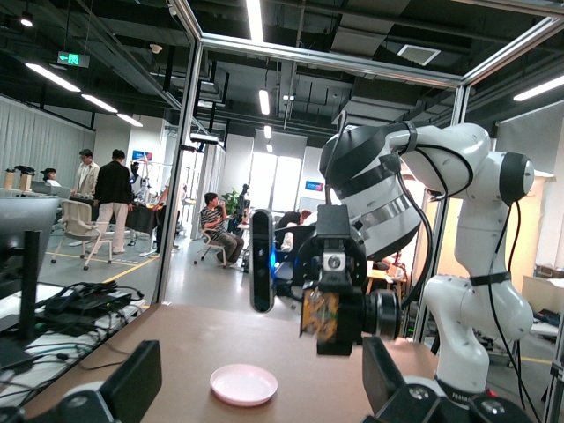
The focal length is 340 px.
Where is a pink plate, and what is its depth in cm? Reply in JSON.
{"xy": [243, 385], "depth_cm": 91.4}
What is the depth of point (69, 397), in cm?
10.3
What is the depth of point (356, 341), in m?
0.311
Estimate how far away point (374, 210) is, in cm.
44.9
